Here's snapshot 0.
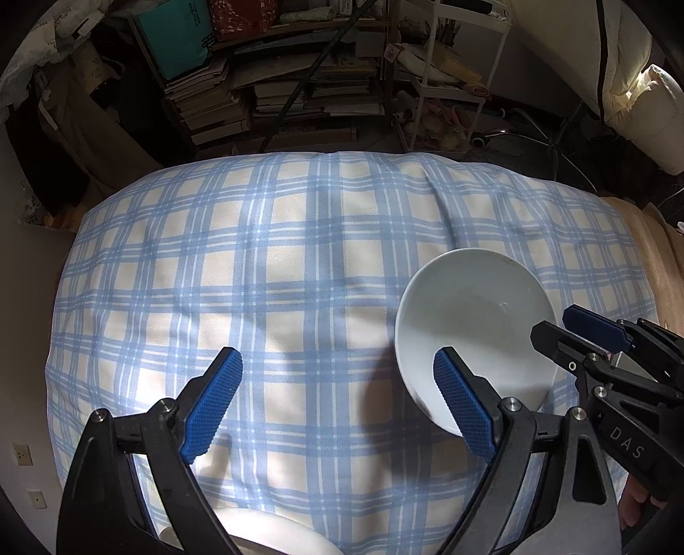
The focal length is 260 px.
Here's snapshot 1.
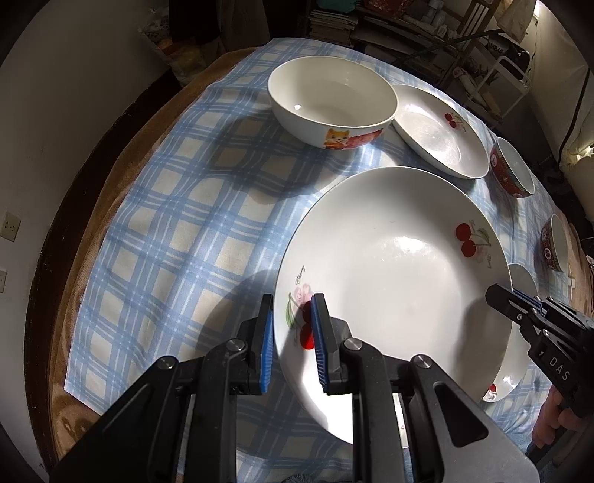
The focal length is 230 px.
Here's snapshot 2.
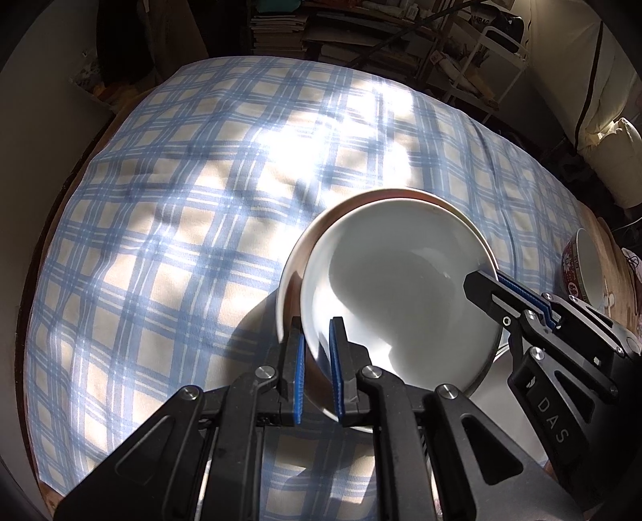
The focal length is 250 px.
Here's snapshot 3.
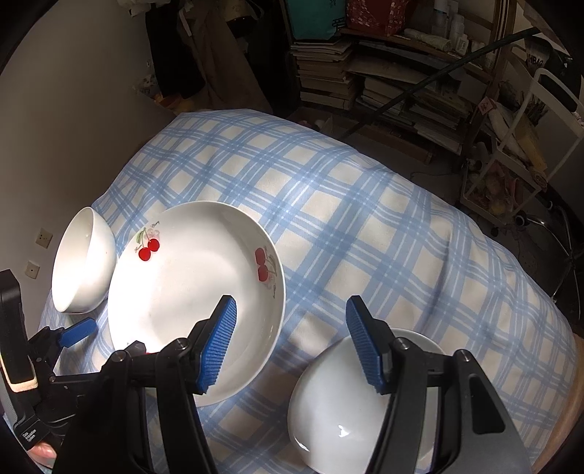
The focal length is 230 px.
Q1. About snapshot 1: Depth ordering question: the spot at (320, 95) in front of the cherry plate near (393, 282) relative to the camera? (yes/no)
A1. no

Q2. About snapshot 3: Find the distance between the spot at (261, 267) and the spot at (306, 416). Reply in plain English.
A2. Best guess: 12.2 cm.

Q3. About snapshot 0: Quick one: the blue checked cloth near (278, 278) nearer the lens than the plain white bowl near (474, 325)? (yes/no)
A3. no

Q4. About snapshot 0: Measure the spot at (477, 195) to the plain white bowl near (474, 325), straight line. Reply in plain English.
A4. Estimated: 13.1 cm.

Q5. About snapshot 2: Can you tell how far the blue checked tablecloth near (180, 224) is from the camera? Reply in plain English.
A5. About 17.3 cm.

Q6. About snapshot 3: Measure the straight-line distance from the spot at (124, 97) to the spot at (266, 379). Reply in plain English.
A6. Approximately 116.5 cm.

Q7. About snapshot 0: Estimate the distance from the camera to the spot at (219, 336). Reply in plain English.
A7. Depth: 17.9 cm.

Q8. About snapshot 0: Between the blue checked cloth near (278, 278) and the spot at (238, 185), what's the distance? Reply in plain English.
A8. Straight line: 10.9 cm.

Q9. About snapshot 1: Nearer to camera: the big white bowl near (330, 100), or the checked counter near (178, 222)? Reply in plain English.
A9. The checked counter, by the look of it.

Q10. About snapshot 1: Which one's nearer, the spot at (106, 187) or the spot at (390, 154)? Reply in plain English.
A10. Closer: the spot at (390, 154)

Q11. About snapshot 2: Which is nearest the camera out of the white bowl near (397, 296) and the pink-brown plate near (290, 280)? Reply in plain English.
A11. The pink-brown plate is in front.

